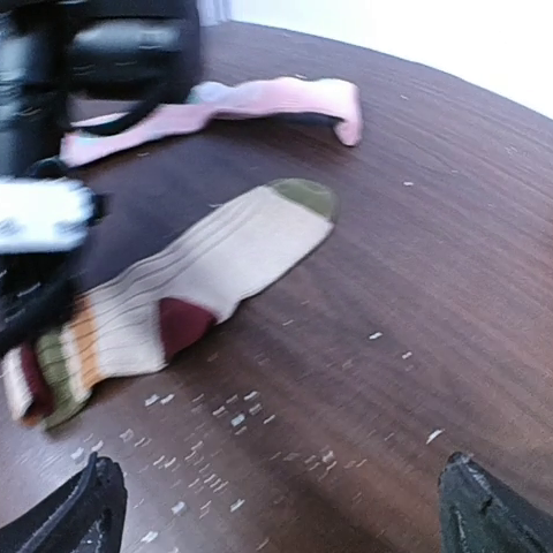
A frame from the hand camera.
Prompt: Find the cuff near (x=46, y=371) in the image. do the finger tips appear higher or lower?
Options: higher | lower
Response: lower

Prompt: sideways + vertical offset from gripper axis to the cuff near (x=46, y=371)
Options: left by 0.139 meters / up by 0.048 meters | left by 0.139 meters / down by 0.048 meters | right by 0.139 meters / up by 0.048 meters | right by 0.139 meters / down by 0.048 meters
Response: left by 0.139 meters / down by 0.048 meters

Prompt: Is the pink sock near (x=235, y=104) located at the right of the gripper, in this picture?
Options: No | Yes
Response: No

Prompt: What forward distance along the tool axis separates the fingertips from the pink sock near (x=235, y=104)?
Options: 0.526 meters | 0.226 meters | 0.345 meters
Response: 0.345 meters

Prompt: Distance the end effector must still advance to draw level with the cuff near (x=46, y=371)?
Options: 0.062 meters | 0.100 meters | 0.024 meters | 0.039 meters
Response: 0.100 meters

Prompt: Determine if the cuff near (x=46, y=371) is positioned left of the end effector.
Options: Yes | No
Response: Yes

